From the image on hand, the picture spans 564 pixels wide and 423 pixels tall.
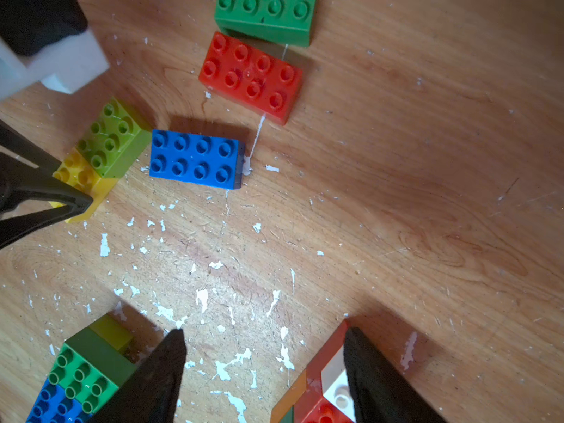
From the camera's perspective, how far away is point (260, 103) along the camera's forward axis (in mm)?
156

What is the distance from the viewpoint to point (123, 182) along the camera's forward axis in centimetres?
19.3

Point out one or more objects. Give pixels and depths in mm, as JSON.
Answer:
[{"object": "red brick", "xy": [251, 76], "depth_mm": 155}, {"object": "loose blue brick", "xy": [196, 159], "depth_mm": 164}, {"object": "green brick", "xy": [266, 19], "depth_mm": 149}]

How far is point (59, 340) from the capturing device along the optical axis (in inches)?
8.45

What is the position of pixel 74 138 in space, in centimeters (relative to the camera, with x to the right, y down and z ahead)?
(-18.1, -5.9, 19.4)

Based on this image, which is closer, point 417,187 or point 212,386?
point 417,187

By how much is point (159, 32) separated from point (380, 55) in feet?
0.548

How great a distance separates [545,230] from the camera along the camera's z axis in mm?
166

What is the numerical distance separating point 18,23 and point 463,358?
1.001ft

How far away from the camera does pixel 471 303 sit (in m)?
0.175

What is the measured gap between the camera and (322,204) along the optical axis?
0.178m

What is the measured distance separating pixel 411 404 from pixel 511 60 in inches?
7.89

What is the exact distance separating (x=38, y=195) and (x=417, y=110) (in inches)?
9.90

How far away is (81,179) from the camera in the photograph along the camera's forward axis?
0.565ft

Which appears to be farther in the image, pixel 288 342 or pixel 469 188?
pixel 288 342

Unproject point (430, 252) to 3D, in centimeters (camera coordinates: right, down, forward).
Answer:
(10.3, 2.7, 17.4)

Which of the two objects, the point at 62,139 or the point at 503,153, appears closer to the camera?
the point at 503,153

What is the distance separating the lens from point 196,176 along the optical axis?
163 mm
